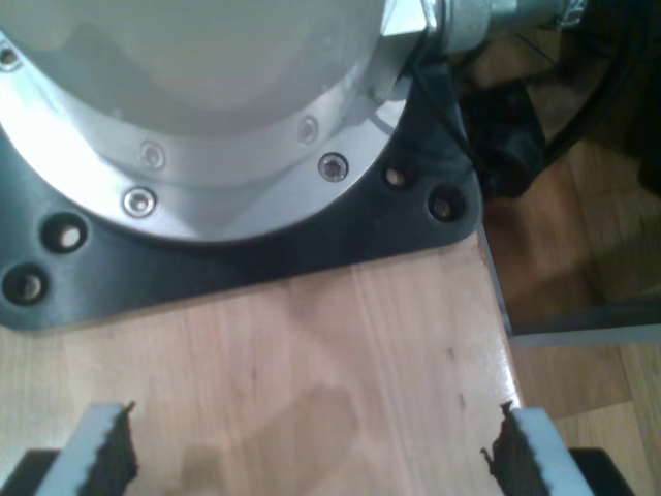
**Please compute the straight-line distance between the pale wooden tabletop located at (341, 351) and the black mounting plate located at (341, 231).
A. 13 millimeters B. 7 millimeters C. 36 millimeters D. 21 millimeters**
C. 36 millimeters

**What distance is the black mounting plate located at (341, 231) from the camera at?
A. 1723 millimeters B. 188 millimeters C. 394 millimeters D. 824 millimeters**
B. 188 millimeters

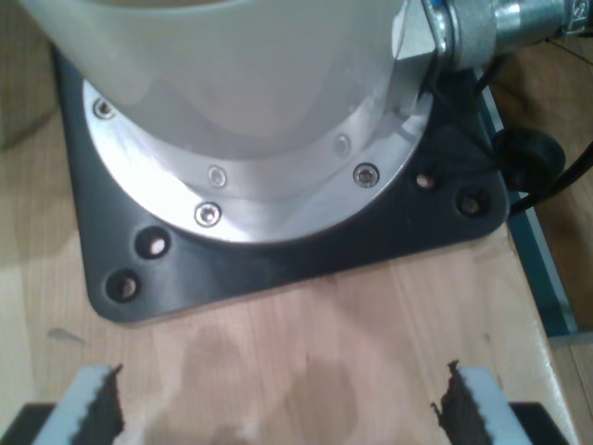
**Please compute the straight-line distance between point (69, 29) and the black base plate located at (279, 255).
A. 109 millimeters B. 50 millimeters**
A. 109 millimeters

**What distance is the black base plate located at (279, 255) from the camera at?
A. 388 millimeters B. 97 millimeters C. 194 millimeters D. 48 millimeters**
C. 194 millimeters

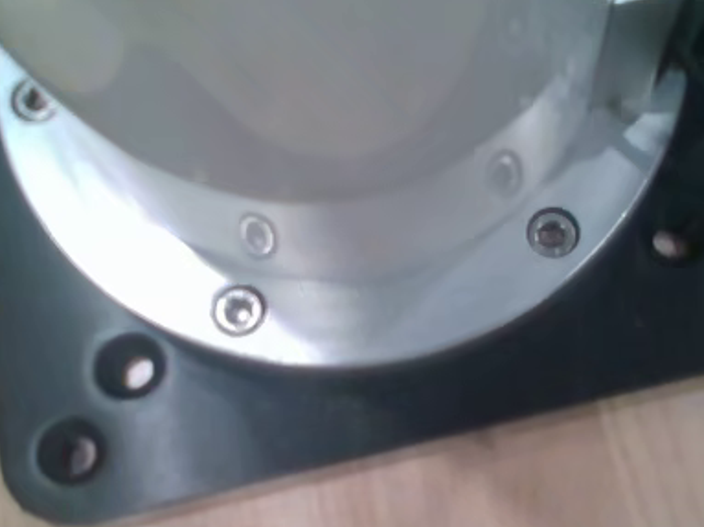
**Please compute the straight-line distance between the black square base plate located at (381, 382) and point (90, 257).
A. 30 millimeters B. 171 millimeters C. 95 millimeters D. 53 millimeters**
D. 53 millimeters

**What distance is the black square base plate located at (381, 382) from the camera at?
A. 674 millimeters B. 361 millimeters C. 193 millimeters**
C. 193 millimeters

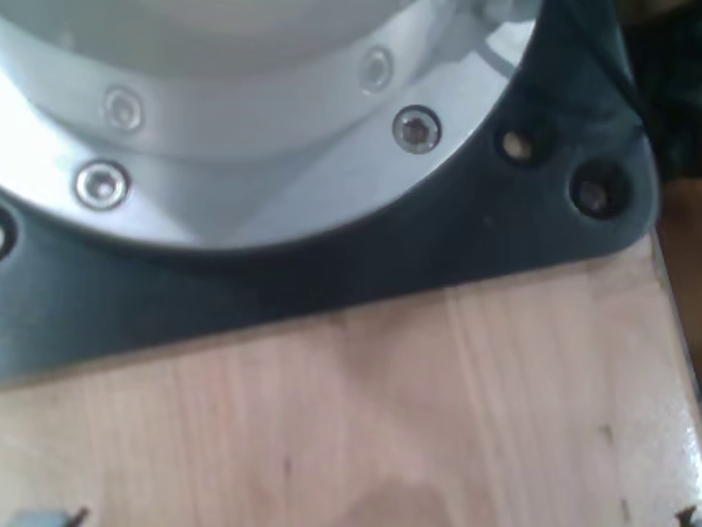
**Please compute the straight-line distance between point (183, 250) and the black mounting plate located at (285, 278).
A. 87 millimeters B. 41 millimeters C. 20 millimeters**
C. 20 millimeters

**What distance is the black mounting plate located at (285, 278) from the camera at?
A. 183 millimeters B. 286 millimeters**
A. 183 millimeters

